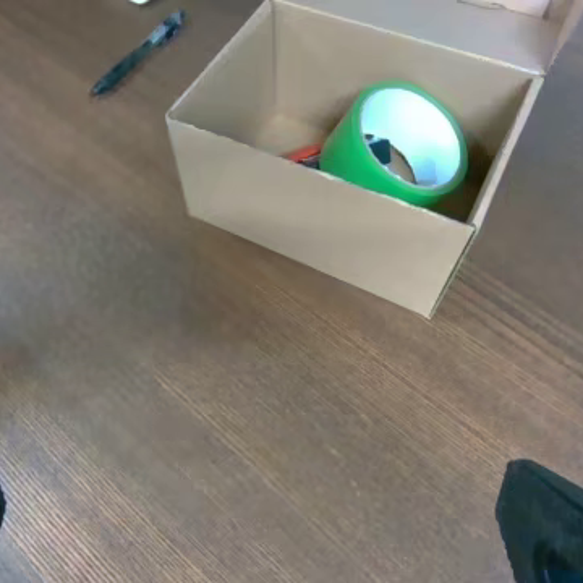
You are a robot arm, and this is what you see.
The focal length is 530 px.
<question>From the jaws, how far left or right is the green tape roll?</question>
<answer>right: 0.100 m</answer>
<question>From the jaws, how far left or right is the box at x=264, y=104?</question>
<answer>right: 0.008 m</answer>
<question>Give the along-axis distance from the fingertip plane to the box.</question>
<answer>roughly 0.385 m</answer>
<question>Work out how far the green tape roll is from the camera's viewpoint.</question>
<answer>roughly 0.365 m</answer>
